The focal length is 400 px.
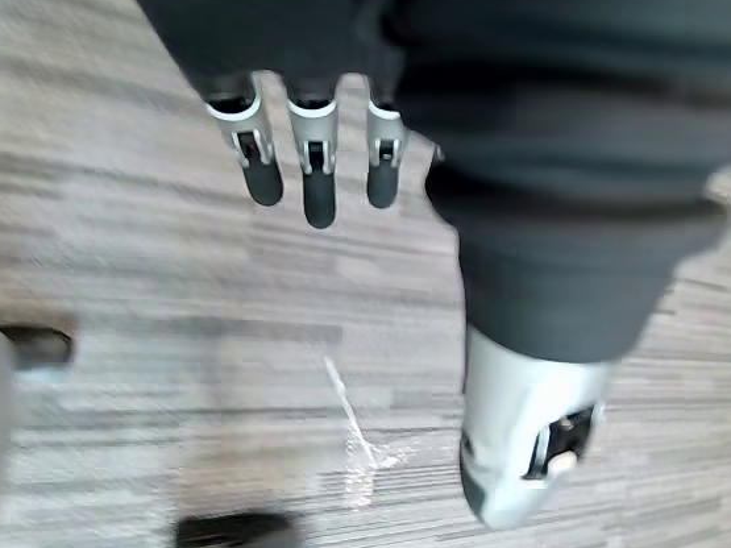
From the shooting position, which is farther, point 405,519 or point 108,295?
point 405,519

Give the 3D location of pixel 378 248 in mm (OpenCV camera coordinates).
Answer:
(22, -42, 655)

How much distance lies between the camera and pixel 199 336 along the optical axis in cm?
53.9

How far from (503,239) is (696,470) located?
132.4 centimetres

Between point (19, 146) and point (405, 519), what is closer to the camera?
point (19, 146)

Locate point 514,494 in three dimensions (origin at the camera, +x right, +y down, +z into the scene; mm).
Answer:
(42, 63, 112)

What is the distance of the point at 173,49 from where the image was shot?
7.3cm

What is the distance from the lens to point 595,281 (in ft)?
0.21

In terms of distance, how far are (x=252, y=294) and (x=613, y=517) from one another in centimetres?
88.7

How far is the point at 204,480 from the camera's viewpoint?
1.730 ft

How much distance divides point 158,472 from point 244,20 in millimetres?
587

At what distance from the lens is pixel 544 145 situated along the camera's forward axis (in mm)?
52

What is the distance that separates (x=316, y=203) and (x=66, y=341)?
470 millimetres

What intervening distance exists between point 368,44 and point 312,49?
1.1 centimetres

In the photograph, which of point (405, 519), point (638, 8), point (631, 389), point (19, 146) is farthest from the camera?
point (631, 389)

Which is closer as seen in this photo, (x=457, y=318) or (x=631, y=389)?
(x=457, y=318)

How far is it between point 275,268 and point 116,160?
24.2cm

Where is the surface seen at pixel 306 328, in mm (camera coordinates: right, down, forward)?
(-89, 82, 596)

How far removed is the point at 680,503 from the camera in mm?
948

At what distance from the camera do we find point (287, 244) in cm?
59.4

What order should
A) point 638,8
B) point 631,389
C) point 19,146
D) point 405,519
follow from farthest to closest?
point 631,389 > point 405,519 > point 19,146 > point 638,8

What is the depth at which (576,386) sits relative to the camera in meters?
0.09

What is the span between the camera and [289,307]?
0.59 metres
